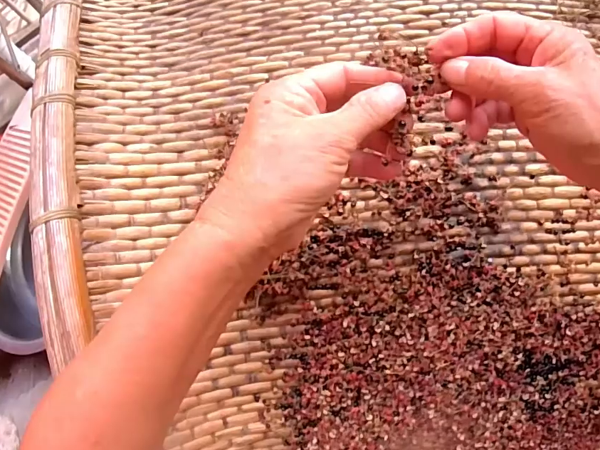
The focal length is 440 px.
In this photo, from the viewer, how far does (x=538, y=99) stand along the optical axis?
0.561 ft

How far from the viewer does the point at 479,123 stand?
21.8 cm

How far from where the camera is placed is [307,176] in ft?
0.623

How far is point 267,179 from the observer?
7.47 inches

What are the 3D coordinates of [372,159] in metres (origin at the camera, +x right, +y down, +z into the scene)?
(0.040, -0.038, 0.246)

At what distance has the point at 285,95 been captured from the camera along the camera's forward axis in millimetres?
204

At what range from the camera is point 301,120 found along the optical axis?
195mm

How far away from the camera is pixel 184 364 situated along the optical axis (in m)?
0.201

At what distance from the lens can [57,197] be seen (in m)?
0.271

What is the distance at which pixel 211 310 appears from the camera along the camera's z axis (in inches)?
7.87
